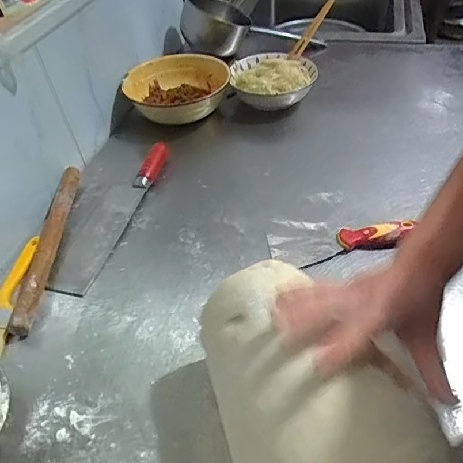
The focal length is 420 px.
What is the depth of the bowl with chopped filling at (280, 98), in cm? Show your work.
Edge pixels: (230, 79), (316, 79)
Actual size ≈ 17.7 cm
Apparent size = 316 - 230 = 86 px
Depth = focal length × actual size / apparent size = 420 × 17.7 / 86 = 86.4 cm
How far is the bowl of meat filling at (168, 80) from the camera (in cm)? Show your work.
Edge pixels: (121, 84), (228, 84)
Actual size ≈ 21.7 cm
Apparent size = 228 - 121 = 107 px
Depth = focal length × actual size / apparent size = 420 × 21.7 / 107 = 85.2 cm
